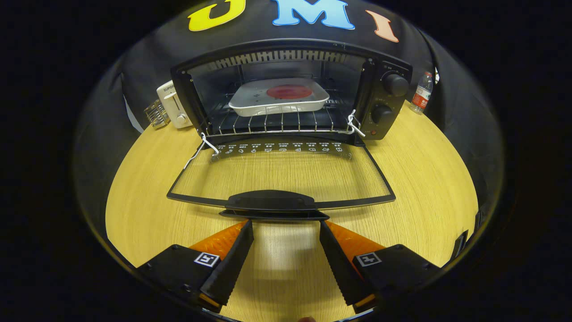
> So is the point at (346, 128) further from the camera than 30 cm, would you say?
No.
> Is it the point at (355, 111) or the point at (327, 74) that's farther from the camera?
point at (327, 74)
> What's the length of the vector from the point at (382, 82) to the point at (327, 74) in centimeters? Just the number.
20.1
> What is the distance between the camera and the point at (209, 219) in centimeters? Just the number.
16.6
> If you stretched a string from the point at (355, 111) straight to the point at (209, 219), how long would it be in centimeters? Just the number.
27.4
